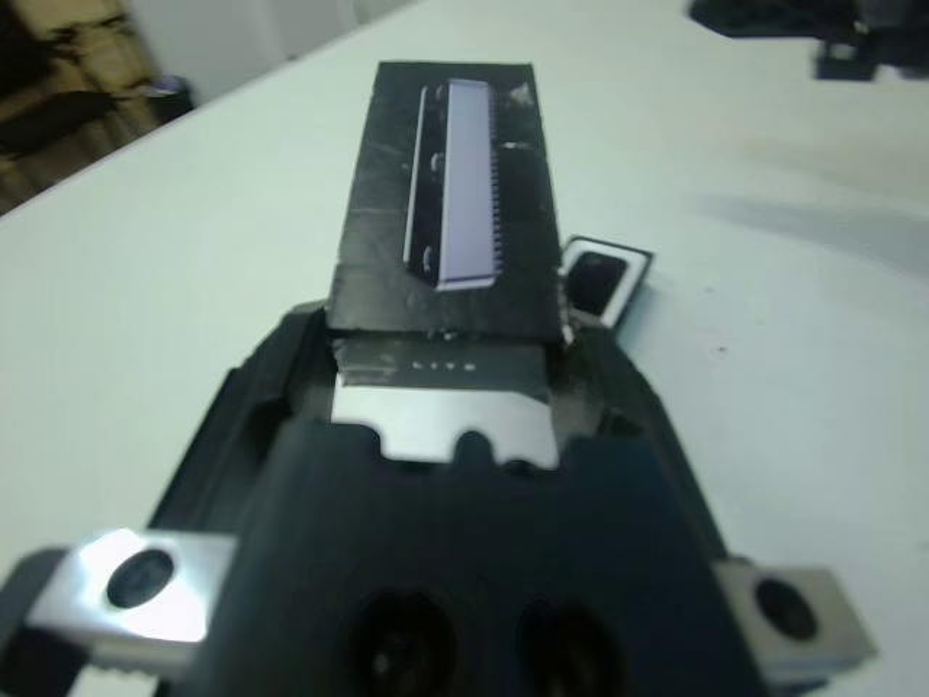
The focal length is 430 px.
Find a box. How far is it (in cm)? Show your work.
Location: (450, 254)
Edges: (345, 222), (554, 225)
Span in pixels = sqrt((554 - 345)**2 + (225 - 222)**2) = 209 px
True span ~ 5.4 cm
Distance from the camera = focal length * true span / span in pixels = 430 * 5.4 / 209 = 11.1 cm
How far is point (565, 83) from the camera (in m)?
0.481
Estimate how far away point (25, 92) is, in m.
1.775
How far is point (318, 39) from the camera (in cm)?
251.3
